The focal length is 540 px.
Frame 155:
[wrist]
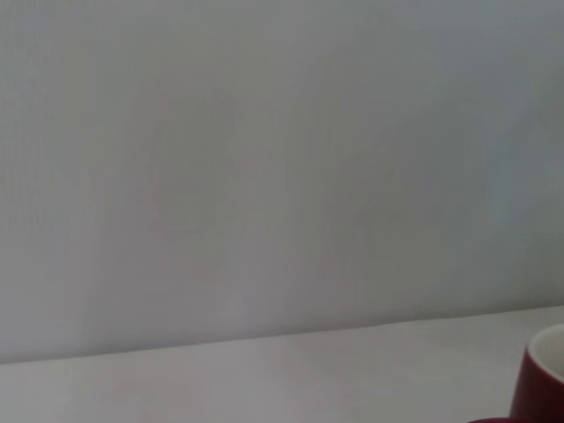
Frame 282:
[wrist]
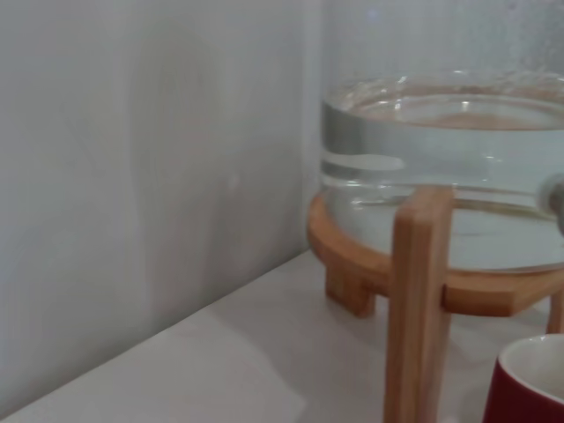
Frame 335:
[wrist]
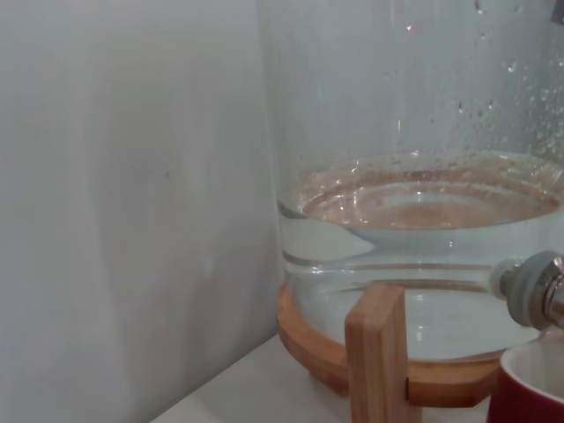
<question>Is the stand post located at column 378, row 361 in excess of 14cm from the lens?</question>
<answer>Yes.</answer>
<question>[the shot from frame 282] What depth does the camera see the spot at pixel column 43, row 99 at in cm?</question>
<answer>About 27.0cm.</answer>
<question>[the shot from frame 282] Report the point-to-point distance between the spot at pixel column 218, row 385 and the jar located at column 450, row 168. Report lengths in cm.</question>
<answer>I get 18.3cm.</answer>
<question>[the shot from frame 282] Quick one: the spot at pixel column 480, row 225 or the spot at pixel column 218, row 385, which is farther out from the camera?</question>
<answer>The spot at pixel column 218, row 385 is more distant.</answer>
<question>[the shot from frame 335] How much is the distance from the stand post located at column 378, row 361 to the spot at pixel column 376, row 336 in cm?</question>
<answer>It's about 1.1cm.</answer>
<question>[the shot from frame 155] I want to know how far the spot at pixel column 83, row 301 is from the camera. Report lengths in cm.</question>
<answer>Its depth is about 41.6cm.</answer>
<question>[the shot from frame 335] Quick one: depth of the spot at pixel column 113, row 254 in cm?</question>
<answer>Depth: 32.9cm.</answer>
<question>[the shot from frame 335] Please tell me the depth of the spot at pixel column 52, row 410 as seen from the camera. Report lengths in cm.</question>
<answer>31.6cm.</answer>
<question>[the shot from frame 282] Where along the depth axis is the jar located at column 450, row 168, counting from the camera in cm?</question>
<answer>That's 21.7cm.</answer>
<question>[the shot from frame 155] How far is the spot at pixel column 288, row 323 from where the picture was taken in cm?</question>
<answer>45.8cm or so.</answer>
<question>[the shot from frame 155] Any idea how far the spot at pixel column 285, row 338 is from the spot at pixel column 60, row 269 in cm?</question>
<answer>About 18.7cm.</answer>
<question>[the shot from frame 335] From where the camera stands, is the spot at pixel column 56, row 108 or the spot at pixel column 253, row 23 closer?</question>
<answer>That would be the spot at pixel column 56, row 108.</answer>
